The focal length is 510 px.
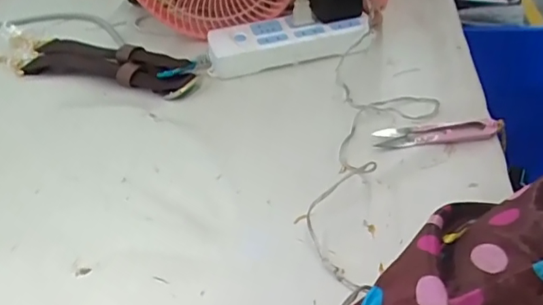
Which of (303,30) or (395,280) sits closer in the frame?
(395,280)

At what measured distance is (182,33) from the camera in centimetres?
66.3

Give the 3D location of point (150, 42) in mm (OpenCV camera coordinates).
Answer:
(-163, -147, 688)

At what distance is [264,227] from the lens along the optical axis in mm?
384

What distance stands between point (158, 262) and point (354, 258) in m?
0.140

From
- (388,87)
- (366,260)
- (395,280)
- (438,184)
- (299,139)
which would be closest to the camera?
(395,280)

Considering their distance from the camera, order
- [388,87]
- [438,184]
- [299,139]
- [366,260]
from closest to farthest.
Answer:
[366,260]
[438,184]
[299,139]
[388,87]

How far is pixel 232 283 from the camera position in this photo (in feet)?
1.141

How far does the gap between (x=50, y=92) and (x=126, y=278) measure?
310 mm

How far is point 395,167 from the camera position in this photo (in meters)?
0.420

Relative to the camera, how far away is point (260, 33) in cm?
60.9

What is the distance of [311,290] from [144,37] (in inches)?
18.96

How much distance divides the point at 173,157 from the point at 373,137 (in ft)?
0.586

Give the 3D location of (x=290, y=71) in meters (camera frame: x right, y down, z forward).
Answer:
(0.021, -0.090, 0.571)

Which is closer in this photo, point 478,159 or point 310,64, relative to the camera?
point 478,159

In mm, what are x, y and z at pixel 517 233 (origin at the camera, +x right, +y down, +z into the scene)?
(127, 42, 264)

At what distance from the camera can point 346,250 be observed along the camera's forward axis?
0.362 metres

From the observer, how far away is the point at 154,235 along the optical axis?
1.272 feet

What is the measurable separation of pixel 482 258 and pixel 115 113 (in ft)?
1.314

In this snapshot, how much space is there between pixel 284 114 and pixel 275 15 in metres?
0.228

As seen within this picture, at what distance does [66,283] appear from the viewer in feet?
1.181

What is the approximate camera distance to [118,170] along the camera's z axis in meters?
0.459

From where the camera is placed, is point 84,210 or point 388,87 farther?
point 388,87
